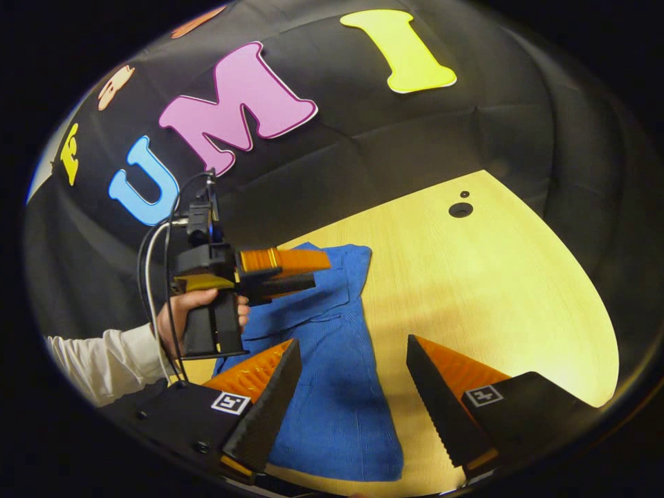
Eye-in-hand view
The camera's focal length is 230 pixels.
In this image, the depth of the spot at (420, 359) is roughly 4.3 in.
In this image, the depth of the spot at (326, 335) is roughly 14.1 in.
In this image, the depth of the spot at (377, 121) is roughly 16.6 in.
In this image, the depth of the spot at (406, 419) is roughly 7.6 in.
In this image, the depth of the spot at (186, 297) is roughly 8.3 in.
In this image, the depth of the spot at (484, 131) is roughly 15.6 in.
